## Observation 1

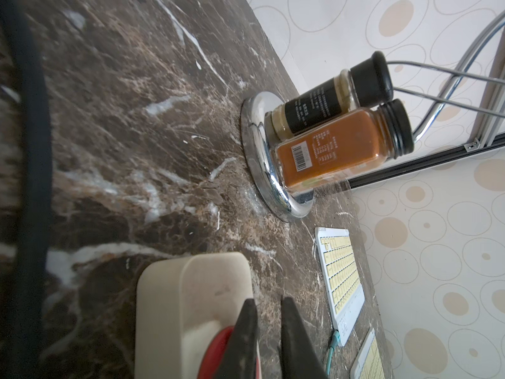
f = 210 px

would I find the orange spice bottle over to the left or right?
right
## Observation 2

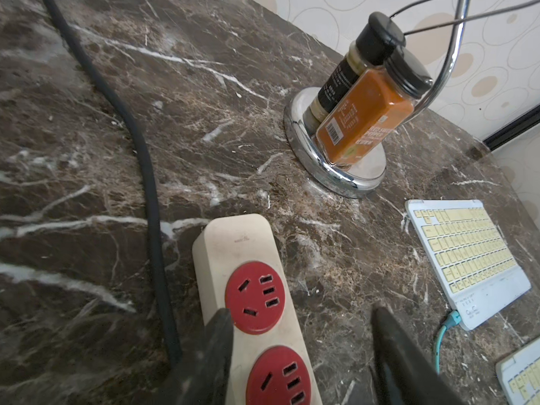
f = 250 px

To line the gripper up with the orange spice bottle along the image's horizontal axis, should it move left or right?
right
